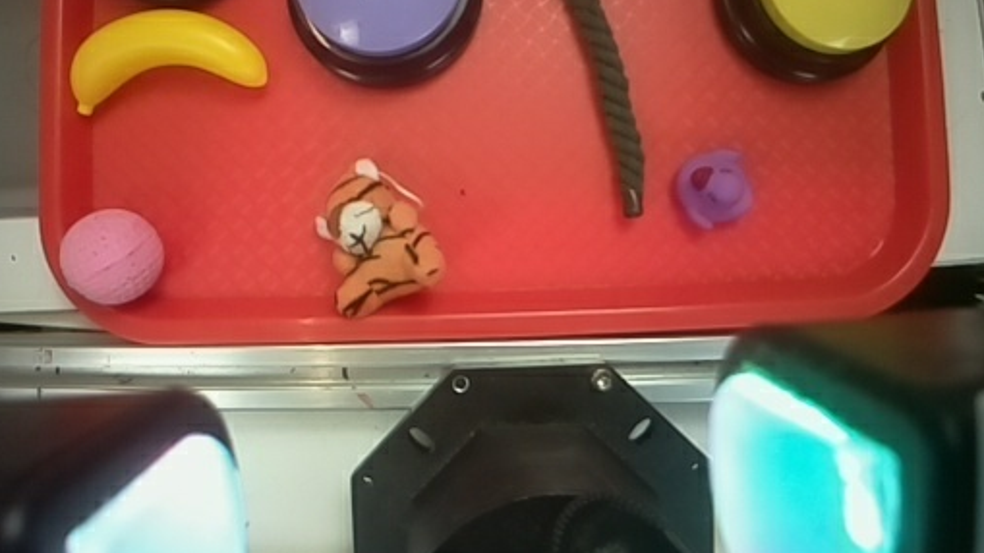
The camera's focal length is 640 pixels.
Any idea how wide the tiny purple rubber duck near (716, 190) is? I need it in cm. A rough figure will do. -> About 3 centimeters.
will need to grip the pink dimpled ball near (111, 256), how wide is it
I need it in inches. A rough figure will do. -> Looks like 2 inches.
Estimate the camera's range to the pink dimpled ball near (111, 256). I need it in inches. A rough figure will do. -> Maybe 11 inches.
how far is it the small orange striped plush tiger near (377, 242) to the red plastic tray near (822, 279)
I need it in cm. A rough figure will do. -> ~21 centimeters
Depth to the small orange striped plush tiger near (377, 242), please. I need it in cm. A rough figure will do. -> Around 27 centimeters.
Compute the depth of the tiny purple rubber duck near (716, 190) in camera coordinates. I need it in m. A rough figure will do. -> 0.28 meters or so.
